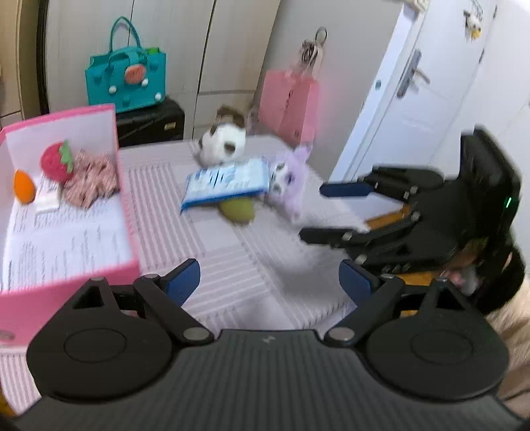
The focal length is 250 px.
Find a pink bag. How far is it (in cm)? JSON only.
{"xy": [291, 102], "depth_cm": 97.7}
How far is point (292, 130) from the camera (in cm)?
100.3
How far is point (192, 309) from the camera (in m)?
0.24
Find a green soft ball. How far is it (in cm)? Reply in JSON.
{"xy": [238, 211], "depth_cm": 34.0}
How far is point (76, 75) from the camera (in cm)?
63.4
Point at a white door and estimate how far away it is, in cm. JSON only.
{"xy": [427, 96], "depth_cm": 90.8}
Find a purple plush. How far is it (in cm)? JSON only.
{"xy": [289, 180], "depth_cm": 36.3}
